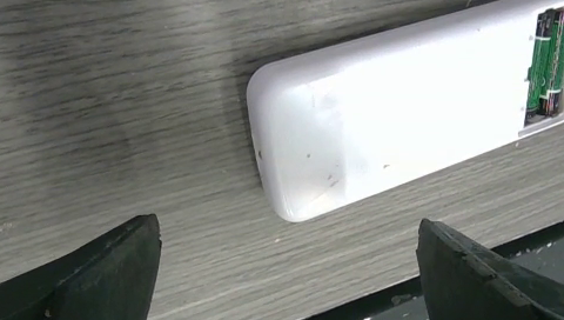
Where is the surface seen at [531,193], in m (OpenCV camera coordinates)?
(0.121, 0.016, 0.242)

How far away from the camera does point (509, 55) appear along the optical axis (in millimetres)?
175

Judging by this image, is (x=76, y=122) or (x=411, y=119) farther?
(x=411, y=119)

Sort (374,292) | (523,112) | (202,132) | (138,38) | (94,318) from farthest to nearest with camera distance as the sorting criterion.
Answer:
(374,292) → (523,112) → (202,132) → (138,38) → (94,318)

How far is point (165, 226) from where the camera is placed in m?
0.172

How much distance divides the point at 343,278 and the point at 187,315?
0.222 ft

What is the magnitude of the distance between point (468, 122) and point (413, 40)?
4.1cm

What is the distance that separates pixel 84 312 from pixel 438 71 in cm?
12.6

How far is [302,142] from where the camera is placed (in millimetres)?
156

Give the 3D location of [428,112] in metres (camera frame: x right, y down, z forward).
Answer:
(0.049, -0.016, 0.170)

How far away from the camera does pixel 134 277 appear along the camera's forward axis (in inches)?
4.96

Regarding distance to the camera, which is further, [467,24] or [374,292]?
[374,292]

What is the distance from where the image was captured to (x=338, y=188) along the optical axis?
0.169m

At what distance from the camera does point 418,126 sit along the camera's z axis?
17.1 centimetres

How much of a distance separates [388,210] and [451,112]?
53 mm

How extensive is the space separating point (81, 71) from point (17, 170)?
34mm

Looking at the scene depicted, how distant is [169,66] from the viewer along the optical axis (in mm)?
149

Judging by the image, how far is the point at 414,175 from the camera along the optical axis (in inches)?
7.10

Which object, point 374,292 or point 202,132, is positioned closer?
point 202,132

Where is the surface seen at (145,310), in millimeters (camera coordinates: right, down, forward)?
(-36, 40, 135)

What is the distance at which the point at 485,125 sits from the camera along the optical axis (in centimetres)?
18.4

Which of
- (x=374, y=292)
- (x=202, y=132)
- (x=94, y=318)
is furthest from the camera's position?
(x=374, y=292)

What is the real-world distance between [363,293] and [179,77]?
0.132 m
